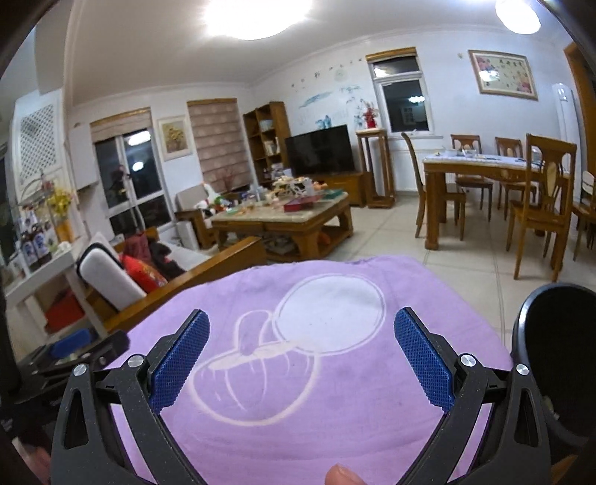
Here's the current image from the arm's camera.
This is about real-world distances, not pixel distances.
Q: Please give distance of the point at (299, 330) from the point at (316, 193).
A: 1.90 metres.
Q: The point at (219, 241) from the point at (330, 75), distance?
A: 3.10 metres.
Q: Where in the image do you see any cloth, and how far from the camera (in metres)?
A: (335, 284), 0.34 metres
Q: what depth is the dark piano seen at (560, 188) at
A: No dark piano in view.
